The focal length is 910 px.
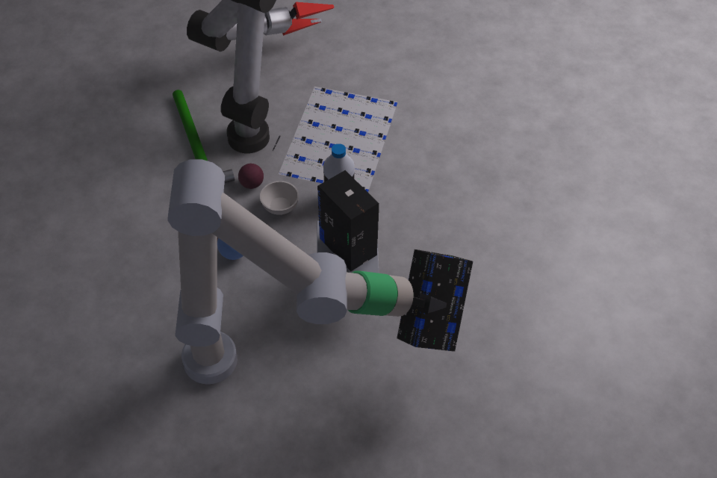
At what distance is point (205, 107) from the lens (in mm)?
2196

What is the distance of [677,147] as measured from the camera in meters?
2.131

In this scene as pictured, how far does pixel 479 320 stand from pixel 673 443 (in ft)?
1.405

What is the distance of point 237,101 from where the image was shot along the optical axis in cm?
201.8

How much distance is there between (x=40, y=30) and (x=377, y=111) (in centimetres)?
91.3

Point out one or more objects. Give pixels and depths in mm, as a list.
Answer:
- box (441,286): 1594 mm

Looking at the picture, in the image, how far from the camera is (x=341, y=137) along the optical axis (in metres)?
2.141

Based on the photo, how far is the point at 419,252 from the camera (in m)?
1.620

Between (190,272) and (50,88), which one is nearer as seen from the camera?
(190,272)

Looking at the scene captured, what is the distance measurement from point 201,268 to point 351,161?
0.549 m

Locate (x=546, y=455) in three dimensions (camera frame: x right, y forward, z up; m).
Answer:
(0.342, 1.664, -0.394)

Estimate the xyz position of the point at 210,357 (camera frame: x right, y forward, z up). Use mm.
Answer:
(-276, 1708, -221)

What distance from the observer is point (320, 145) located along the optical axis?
212.5cm

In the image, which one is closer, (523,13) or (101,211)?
(101,211)

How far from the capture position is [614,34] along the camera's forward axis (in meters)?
2.372

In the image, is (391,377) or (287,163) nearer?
(391,377)

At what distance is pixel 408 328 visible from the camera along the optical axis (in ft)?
5.299

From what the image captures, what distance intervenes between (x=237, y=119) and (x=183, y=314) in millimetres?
588
